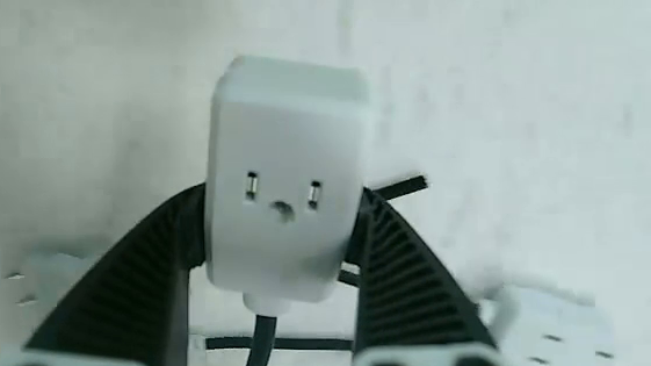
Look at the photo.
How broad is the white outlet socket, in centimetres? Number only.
3.4
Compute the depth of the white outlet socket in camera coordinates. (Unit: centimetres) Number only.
11.2
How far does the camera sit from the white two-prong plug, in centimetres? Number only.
23.4
